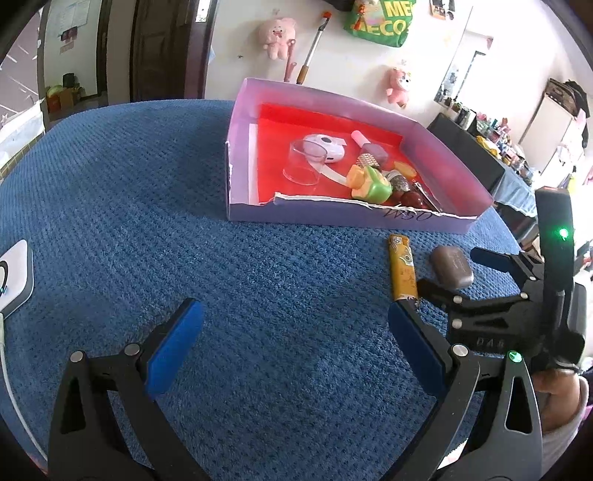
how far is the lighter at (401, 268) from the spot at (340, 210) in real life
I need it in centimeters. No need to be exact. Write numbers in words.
seven centimetres

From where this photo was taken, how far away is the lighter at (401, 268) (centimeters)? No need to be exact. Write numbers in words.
seventeen centimetres

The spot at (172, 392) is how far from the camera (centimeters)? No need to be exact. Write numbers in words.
nine centimetres

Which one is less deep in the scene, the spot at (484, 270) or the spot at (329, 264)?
the spot at (329, 264)

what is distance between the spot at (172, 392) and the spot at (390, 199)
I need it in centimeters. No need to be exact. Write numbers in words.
twenty-seven centimetres

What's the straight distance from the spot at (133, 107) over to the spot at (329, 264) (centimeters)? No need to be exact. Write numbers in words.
forty-two centimetres

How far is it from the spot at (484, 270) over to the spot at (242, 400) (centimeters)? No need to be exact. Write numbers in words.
thirty centimetres

